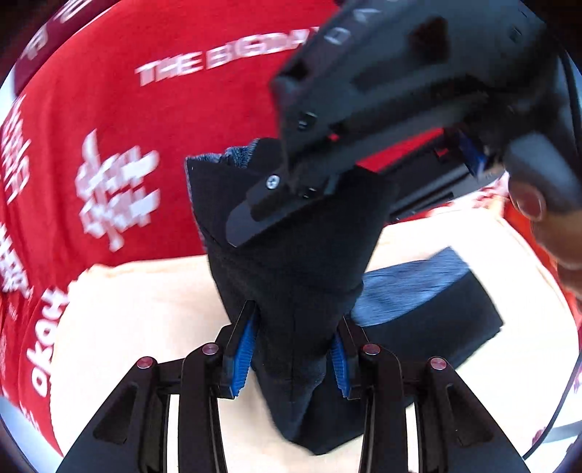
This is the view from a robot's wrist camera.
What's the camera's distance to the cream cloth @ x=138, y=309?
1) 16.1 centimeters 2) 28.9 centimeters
2)
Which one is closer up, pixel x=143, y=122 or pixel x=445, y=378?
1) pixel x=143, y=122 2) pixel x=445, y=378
2)
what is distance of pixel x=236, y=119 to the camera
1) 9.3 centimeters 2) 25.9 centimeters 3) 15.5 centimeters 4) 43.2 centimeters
2)
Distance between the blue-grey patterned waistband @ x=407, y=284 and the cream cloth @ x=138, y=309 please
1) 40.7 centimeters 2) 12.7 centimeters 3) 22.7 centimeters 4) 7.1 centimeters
1)
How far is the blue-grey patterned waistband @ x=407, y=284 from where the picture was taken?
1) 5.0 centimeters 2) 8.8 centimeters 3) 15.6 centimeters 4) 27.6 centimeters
4)
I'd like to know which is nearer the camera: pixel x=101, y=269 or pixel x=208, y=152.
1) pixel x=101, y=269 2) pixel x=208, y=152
2)
